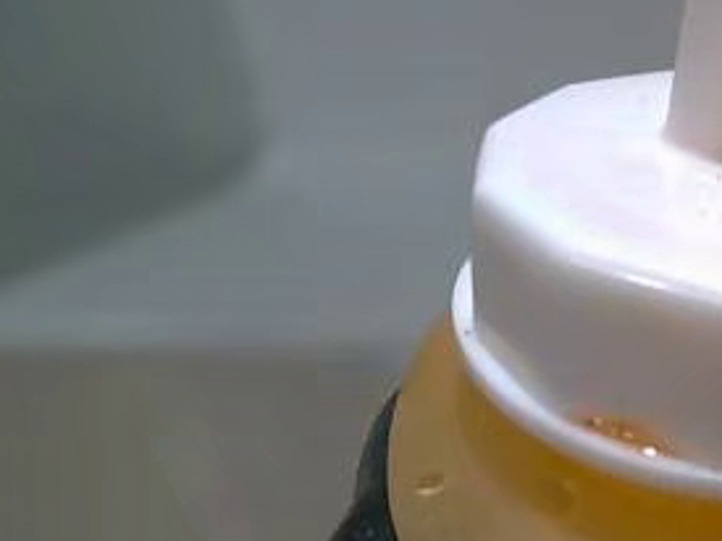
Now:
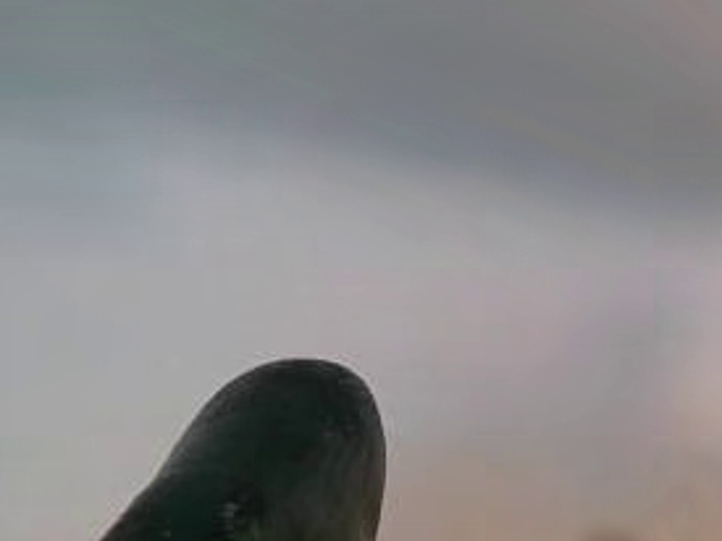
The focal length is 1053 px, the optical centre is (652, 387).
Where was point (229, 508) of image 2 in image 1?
on the gripper
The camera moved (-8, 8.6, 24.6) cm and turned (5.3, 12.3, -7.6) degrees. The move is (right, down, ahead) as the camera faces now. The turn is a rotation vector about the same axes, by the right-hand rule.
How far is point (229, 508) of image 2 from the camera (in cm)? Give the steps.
Match in image 1: it moves with the camera, so can't triangulate
Estimated depth ≈ 7.1 cm
